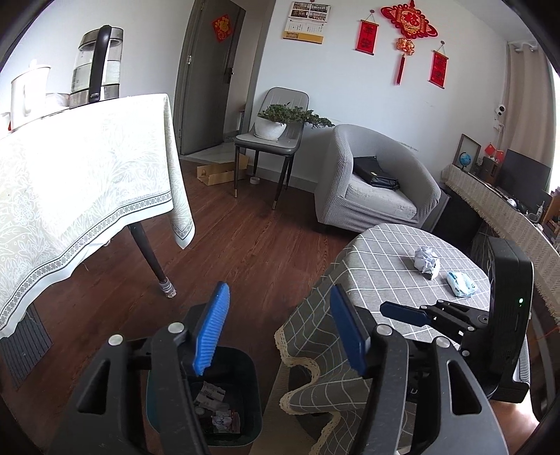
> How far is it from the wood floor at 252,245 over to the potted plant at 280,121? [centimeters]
about 78.0 cm
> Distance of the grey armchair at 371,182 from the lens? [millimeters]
about 1205 mm
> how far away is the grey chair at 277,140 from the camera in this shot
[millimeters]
about 1412 mm
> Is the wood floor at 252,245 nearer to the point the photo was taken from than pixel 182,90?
yes
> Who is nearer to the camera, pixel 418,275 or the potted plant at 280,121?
pixel 418,275
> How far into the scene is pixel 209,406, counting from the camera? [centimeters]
about 45.0 cm
